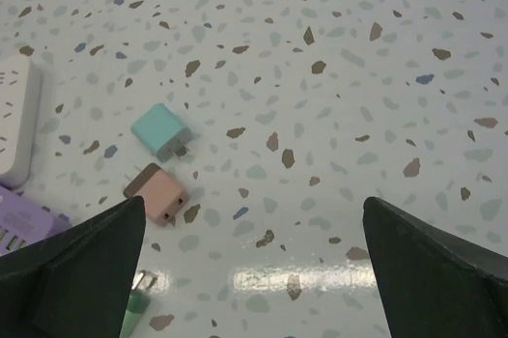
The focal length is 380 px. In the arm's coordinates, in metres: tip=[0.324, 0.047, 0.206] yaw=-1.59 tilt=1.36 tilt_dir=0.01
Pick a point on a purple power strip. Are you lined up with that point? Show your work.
Purple power strip: pixel (18, 223)
Spot straight below the gripper: (283, 289)
Error right in the image ≈ -0.231 m
Error up in the image ≈ 0.054 m
Image right, in the arm's axes = (cos(yaw), sin(yaw)) = (cos(-1.59), sin(-1.59)) = (-0.019, -1.000)
Image up, in the arm's axes = (-sin(yaw), cos(yaw)) = (1.000, -0.019)
Move = error right * image right + error up * image up = -0.231 * (-0.019, -1.000) + 0.054 * (1.000, -0.019) = (0.058, 0.230) m
Goal = tip + move = (0.324, 0.047) + (0.058, 0.230) = (0.382, 0.277) m
Distance to move = sqrt(0.058^2 + 0.230^2) = 0.237 m
Lined up (within 0.02 m)? 0.237 >= 0.02, so no
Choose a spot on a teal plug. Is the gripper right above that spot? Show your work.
Teal plug: pixel (162, 131)
Spot straight below the gripper: (283, 289)
Error right in the image ≈ -0.109 m
Error up in the image ≈ 0.142 m
Image right, in the arm's axes = (cos(yaw), sin(yaw)) = (cos(-1.59), sin(-1.59)) = (-0.019, -1.000)
Image up, in the arm's axes = (-sin(yaw), cos(yaw)) = (1.000, -0.019)
Move = error right * image right + error up * image up = -0.109 * (-0.019, -1.000) + 0.142 * (1.000, -0.019) = (0.144, 0.106) m
Goal = tip + move = (0.324, 0.047) + (0.144, 0.106) = (0.468, 0.153) m
Distance to move = sqrt(0.144^2 + 0.106^2) = 0.179 m
Lined up (within 0.02 m)? 0.179 >= 0.02, so no
